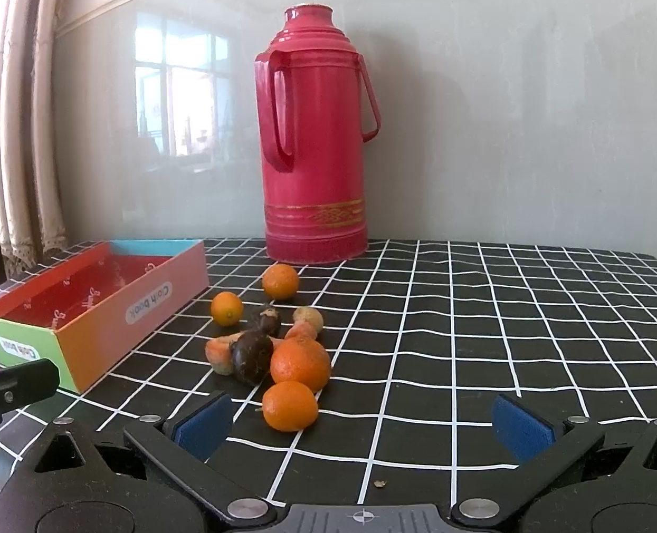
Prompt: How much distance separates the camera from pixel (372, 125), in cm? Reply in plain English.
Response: Seen from the camera, pixel (372, 125) lies at a depth of 56.8 centimetres.

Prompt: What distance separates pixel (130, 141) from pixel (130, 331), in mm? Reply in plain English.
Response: The direct distance between pixel (130, 141) and pixel (130, 331) works out to 550 millimetres.

